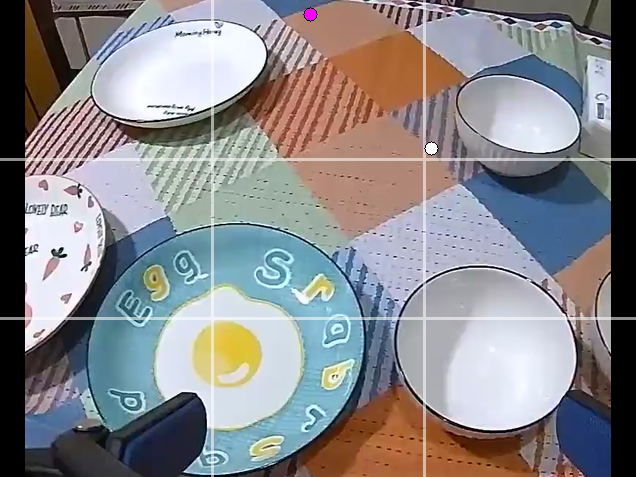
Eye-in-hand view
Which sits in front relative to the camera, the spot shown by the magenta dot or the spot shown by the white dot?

the spot shown by the white dot

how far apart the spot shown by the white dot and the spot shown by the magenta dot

30.7 centimeters

